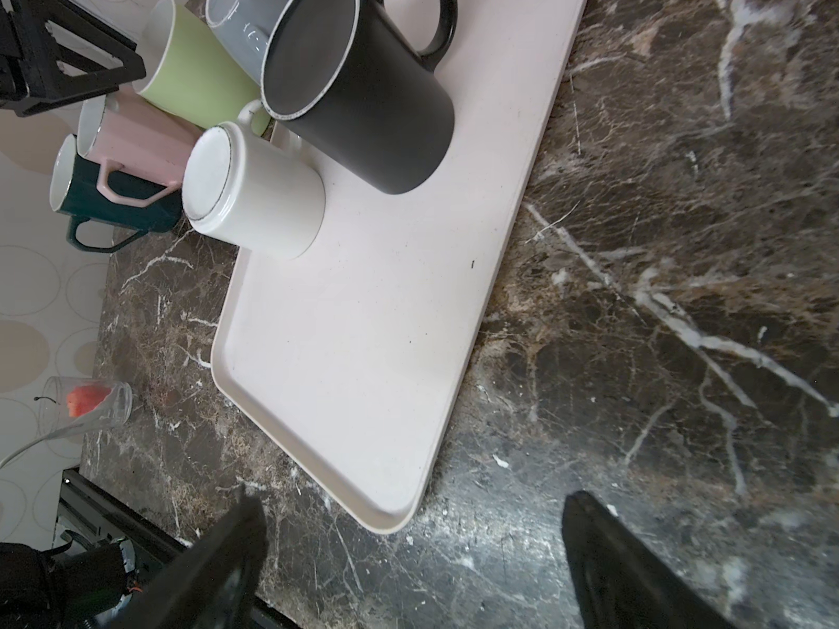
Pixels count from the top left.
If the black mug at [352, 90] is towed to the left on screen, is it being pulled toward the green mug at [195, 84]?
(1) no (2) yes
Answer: (2) yes
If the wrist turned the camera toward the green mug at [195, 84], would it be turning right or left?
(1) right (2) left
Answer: (2) left
